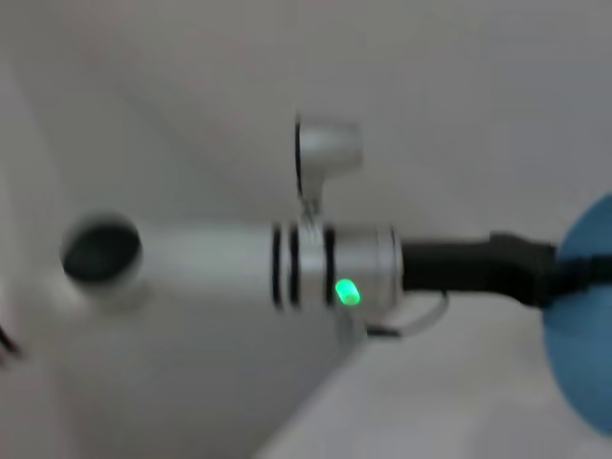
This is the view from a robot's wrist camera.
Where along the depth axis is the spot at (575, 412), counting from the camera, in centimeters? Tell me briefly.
The spot at (575, 412) has a depth from the camera of 46.6cm.

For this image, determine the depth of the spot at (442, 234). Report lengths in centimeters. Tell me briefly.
The spot at (442, 234) has a depth from the camera of 80.7cm.

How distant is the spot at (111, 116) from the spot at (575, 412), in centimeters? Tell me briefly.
The direct distance between the spot at (575, 412) and the spot at (111, 116) works out to 92.3cm.

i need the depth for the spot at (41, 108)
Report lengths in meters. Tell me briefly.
The spot at (41, 108) is at a depth of 1.041m.

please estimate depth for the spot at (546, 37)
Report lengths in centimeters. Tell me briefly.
The spot at (546, 37) is at a depth of 48.9cm.

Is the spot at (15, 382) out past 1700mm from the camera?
No.

